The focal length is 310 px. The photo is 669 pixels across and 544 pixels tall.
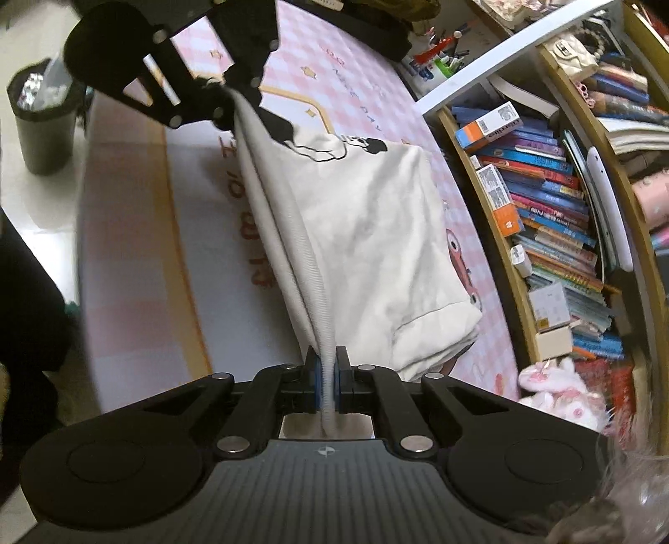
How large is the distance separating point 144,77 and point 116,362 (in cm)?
14.3

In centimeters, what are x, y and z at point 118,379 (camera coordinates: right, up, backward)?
(-10.6, -5.2, -13.1)

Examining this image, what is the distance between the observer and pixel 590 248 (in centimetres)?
45.3

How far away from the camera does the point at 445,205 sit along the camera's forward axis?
0.475 metres

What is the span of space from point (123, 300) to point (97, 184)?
78 millimetres

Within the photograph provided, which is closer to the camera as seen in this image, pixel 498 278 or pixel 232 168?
pixel 232 168

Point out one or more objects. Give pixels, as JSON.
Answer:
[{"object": "black bin", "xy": [39, 120]}]

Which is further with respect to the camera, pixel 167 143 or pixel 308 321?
pixel 167 143

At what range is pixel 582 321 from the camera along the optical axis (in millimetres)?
461

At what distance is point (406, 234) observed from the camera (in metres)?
0.306

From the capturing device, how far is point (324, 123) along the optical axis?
12.77 inches

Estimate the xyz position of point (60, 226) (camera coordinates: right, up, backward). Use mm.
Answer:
(-150, 30, -129)

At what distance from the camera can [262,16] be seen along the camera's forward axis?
0.127 meters

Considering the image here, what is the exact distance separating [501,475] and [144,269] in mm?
185

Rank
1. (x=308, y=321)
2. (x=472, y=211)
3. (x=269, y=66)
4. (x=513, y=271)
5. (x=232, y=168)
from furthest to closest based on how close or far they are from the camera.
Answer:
(x=472, y=211)
(x=513, y=271)
(x=269, y=66)
(x=232, y=168)
(x=308, y=321)

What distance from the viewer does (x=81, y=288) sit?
0.131m

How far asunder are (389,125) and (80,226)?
1.474 feet

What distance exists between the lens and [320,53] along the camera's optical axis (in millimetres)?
399
